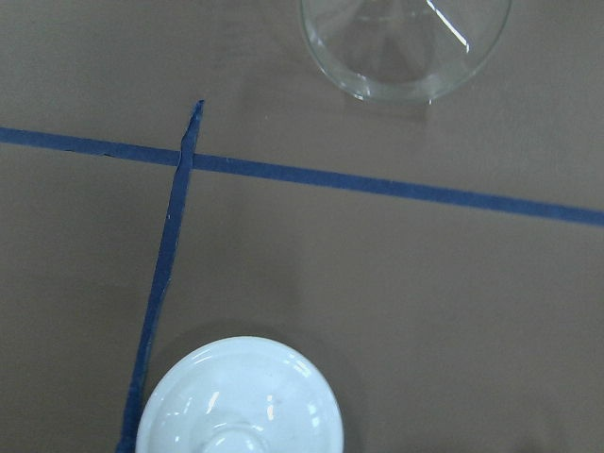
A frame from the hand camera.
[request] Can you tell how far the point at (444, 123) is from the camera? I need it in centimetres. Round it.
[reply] It's about 28 centimetres away.
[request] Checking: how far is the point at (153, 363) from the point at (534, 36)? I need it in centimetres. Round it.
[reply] Close to 32 centimetres.
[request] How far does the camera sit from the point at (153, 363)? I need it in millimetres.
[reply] It's about 245 millimetres away.
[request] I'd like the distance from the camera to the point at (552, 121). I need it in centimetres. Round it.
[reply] Its depth is about 28 centimetres.
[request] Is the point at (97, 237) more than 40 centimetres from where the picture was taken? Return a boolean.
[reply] false
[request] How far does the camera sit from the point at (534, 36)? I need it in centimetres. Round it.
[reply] 29 centimetres, roughly.
